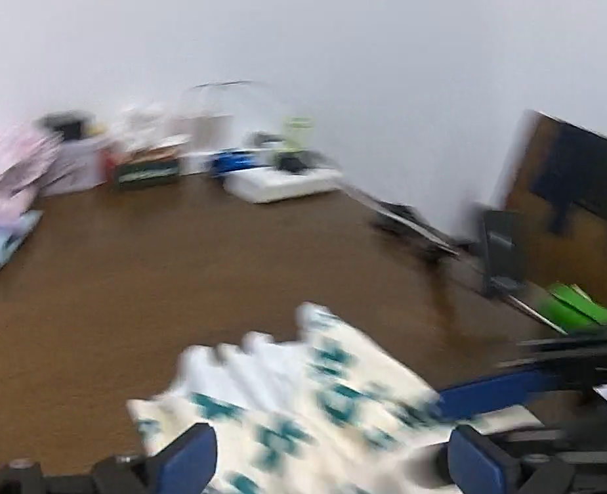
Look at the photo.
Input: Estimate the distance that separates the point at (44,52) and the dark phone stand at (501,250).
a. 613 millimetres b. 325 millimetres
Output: a
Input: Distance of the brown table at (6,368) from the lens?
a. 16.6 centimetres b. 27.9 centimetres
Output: b
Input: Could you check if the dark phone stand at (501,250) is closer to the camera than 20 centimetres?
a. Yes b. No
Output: b
